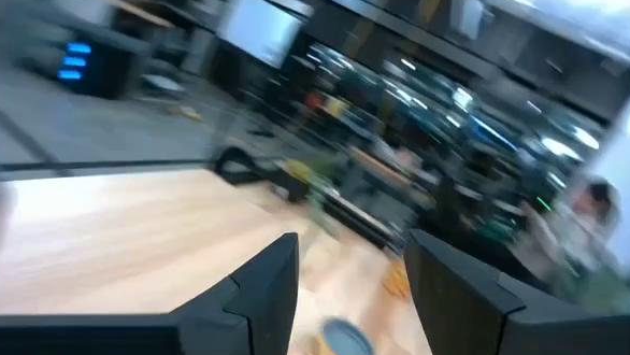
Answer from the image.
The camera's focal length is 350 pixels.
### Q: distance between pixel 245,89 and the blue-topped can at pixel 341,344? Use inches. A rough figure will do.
approximately 173 in

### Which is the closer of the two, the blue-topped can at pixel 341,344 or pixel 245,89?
the blue-topped can at pixel 341,344

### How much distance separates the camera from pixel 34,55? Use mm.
approximately 2984 mm

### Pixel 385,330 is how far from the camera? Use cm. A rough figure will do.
approximately 47 cm

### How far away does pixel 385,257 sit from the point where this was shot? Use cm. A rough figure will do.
approximately 73 cm

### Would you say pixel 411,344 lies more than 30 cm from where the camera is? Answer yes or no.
yes

